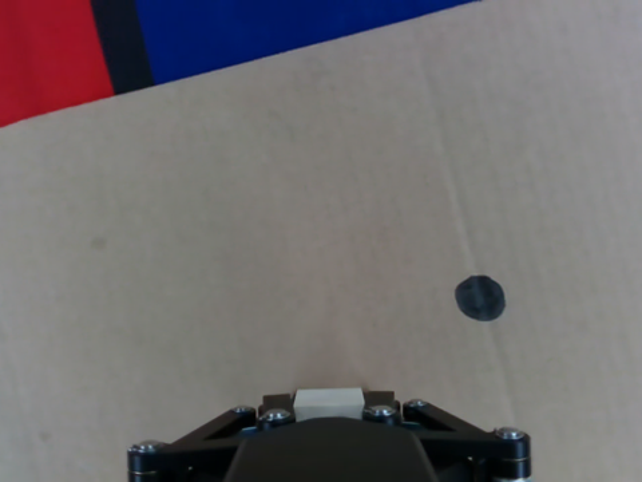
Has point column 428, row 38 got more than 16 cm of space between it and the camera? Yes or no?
yes
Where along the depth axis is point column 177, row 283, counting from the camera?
28.7 cm
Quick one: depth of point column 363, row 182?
28.3 cm
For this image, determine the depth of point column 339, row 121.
28.5 cm
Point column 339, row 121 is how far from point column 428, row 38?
5.7 cm
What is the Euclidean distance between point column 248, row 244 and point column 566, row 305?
15.1 cm
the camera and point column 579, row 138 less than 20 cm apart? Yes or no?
no
